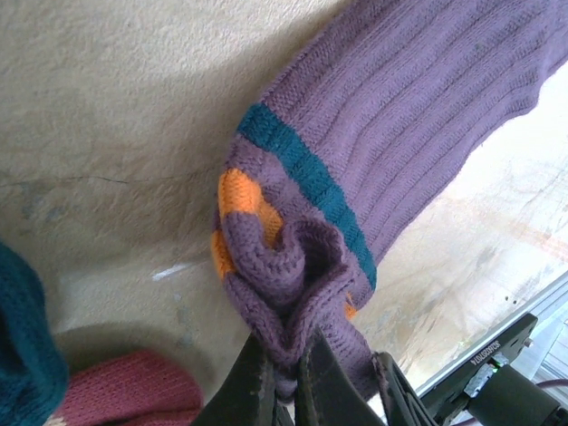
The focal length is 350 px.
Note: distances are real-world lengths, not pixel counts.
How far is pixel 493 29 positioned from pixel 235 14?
9.9 cm

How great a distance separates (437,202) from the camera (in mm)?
172

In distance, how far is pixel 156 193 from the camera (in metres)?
0.09

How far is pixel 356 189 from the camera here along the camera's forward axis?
0.12m

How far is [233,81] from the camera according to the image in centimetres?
8.8

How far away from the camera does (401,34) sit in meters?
0.10

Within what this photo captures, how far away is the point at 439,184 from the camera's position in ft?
0.48

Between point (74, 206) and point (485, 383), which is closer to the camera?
point (74, 206)

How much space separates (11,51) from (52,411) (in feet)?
0.26

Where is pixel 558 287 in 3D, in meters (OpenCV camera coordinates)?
(0.325, 0.088, 0.419)

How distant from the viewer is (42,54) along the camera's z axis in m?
0.07

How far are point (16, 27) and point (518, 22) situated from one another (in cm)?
15.6

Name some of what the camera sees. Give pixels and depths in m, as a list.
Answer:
- purple sock (401, 111): 0.119 m

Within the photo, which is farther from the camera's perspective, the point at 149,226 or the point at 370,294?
the point at 370,294

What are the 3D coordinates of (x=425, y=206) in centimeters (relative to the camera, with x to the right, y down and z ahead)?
(6.0, -0.3, 15.0)

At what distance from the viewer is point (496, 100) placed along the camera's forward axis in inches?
5.68

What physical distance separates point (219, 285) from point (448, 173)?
10.4 cm

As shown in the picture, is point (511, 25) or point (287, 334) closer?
point (287, 334)
